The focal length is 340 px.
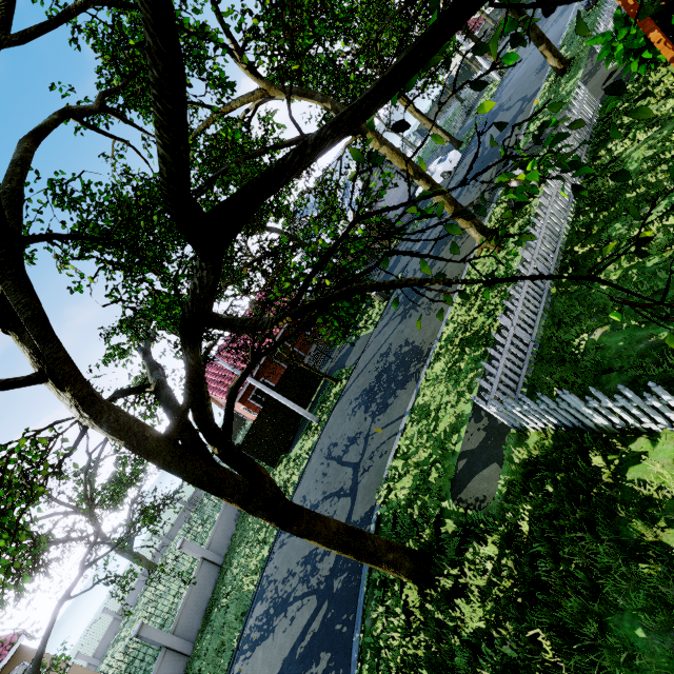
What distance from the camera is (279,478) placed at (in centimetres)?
1811

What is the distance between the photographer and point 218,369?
27.7 m

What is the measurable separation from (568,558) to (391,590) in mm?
4008

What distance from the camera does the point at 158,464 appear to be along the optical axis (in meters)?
4.54

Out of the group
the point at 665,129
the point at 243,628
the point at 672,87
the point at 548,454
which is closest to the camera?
the point at 548,454

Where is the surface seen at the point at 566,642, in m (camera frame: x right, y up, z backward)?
(2.76, -3.69, -4.06)

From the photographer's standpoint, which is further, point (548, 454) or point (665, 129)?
point (665, 129)

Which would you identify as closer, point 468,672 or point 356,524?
point 468,672

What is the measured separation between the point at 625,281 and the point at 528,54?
3176 cm

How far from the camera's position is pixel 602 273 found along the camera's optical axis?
6.94 m

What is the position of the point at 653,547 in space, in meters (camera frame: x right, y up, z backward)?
(3.65, -2.42, -3.89)

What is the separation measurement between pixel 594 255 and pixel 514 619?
7.04 m

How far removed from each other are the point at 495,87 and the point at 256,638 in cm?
4116

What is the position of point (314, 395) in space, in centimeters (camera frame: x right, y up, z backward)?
(-145, -373, -2152)

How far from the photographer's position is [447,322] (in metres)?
11.9

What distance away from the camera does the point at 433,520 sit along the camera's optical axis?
7105 mm

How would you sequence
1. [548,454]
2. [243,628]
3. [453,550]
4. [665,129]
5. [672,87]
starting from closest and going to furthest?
[548,454]
[453,550]
[665,129]
[672,87]
[243,628]

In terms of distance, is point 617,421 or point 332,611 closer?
point 617,421

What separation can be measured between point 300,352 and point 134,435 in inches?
905

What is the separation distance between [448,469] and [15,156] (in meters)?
9.89

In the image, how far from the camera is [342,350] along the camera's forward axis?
72.4 feet

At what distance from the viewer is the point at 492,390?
657 cm

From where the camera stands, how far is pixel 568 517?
4.96 metres
